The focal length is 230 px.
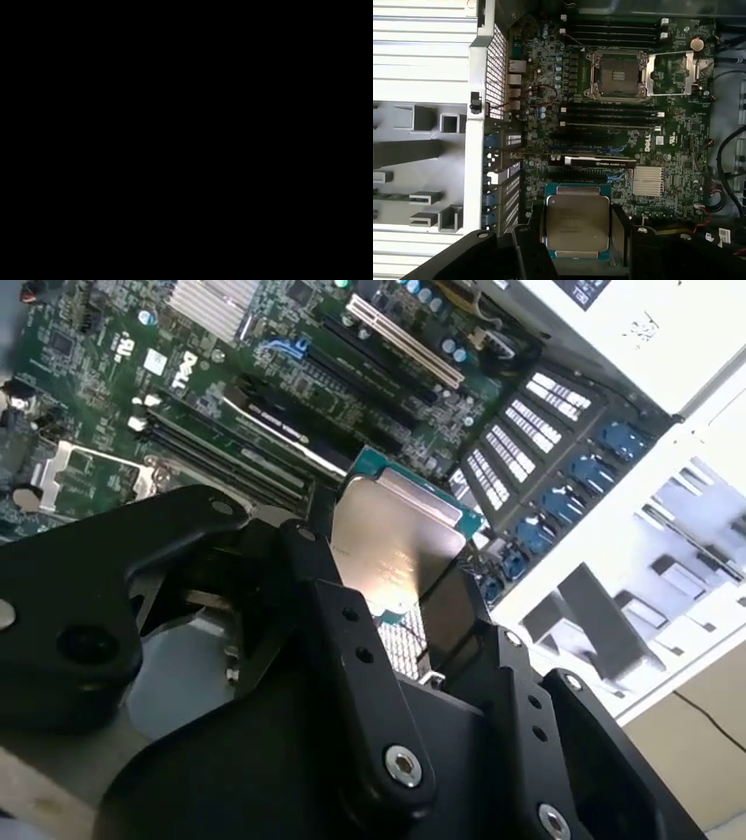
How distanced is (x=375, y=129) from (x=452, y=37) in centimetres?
20.1

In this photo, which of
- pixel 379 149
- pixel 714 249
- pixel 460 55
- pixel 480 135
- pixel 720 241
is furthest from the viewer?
pixel 460 55

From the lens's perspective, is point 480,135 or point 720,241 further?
point 720,241

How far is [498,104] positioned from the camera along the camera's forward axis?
0.29 m

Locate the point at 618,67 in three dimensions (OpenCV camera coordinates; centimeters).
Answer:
(8.8, -11.4, 34.8)

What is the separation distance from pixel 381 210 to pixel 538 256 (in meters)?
0.43

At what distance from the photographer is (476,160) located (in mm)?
209

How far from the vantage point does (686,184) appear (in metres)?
0.35

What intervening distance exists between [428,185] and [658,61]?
0.42 m

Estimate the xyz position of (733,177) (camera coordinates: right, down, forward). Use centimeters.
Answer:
(26.2, 5.1, 34.3)

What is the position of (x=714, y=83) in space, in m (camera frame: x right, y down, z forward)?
(0.245, -0.095, 0.362)

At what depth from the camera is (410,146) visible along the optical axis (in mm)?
308

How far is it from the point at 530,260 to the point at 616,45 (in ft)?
1.11

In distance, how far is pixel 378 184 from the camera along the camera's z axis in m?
0.39

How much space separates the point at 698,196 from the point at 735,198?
4.6 cm

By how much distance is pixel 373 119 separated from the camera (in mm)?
382

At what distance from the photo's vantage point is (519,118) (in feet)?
1.16

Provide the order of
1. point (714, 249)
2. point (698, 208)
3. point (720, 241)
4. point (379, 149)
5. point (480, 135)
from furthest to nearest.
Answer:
point (698, 208)
point (720, 241)
point (379, 149)
point (480, 135)
point (714, 249)

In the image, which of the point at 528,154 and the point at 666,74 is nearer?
the point at 528,154

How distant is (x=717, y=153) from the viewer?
0.36m

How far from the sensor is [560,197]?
6.19 inches

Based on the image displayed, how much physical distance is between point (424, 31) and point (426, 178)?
0.804 feet
